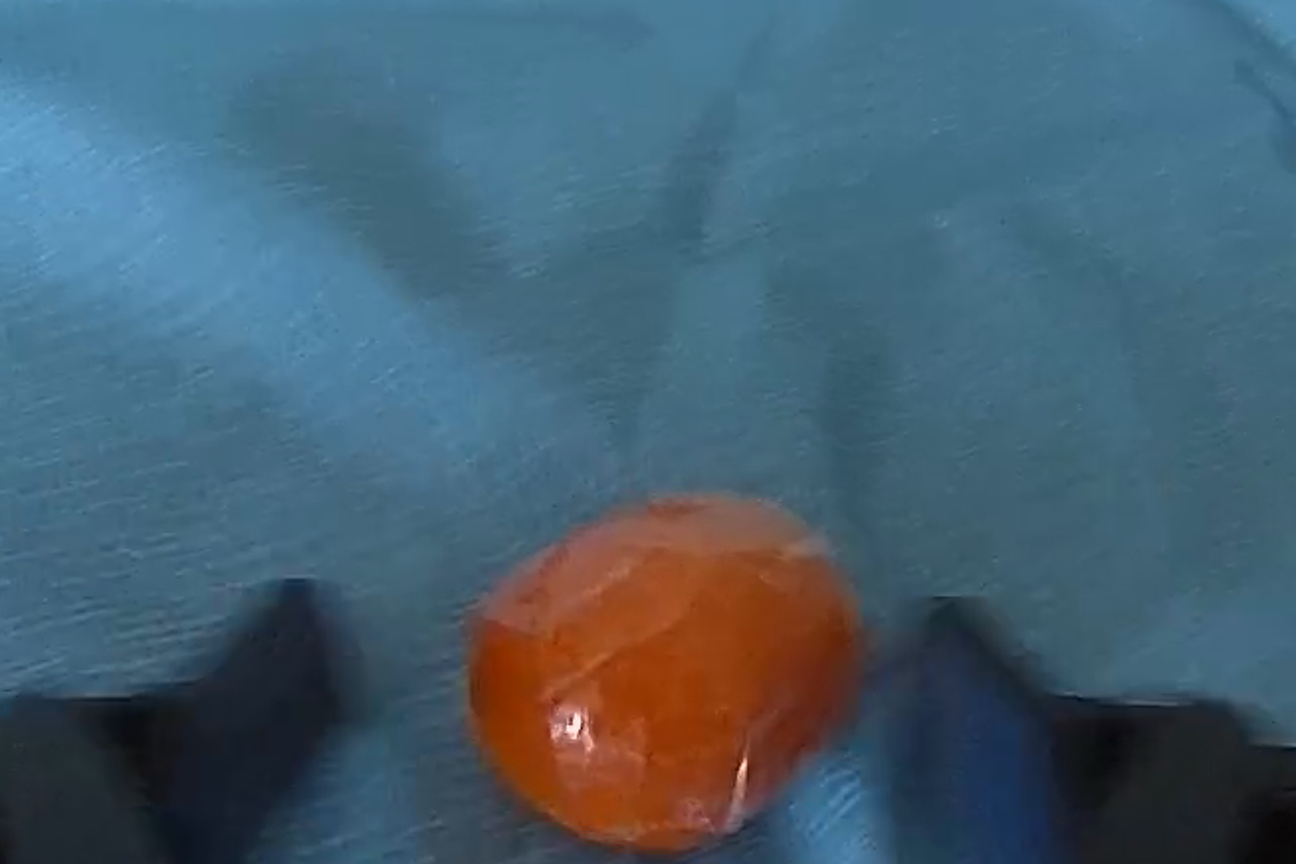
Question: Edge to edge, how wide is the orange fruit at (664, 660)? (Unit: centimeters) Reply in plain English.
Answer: 3.9 cm or so.

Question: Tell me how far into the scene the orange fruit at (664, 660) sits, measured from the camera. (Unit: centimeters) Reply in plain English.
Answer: 13.4 cm, roughly.

